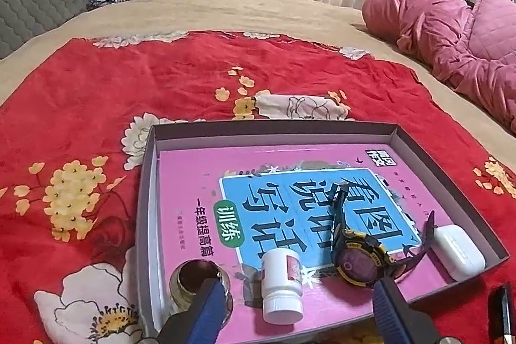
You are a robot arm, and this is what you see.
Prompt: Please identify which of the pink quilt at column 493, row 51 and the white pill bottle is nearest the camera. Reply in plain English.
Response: Looking at the pink quilt and the white pill bottle, what sits nearer the lens is the white pill bottle.

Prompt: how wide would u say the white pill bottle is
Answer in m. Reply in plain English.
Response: In reality, the white pill bottle is 0.025m wide.

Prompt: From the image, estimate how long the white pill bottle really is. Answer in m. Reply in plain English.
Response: Tip to tip, the white pill bottle measures about 0.051m.

